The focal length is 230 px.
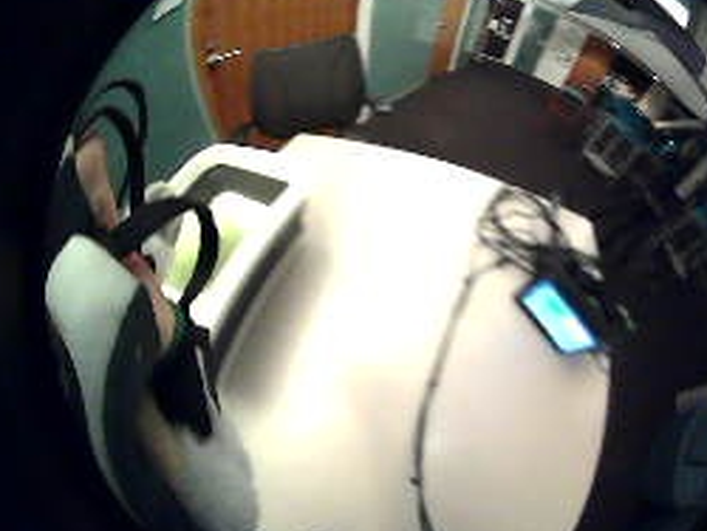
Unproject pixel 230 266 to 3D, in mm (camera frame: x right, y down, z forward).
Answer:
(-118, 2, 205)

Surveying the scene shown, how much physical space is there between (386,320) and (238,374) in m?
0.226

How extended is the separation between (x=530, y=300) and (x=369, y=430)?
0.259 meters

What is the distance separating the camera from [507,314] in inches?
10.15

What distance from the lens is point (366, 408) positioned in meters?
0.249

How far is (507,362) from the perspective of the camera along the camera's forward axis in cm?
23.4

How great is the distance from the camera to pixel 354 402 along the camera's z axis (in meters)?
0.254

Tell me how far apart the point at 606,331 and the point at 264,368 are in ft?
1.354

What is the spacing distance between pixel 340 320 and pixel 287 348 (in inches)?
3.32

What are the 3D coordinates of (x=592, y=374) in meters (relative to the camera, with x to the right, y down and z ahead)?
(0.329, 0.173, 0.182)

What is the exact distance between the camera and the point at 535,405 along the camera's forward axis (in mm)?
199

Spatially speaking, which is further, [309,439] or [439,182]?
[439,182]

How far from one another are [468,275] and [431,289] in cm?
5.6

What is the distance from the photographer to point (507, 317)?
0.842 feet

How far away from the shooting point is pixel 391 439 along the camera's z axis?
0.227 meters

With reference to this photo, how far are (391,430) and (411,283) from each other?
0.193 meters

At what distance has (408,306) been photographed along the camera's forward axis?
0.291m

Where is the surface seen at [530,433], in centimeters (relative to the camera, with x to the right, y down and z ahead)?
(20.9, 23.0, 18.5)

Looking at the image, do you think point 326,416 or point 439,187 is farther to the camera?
point 439,187

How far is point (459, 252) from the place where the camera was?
30.3 cm
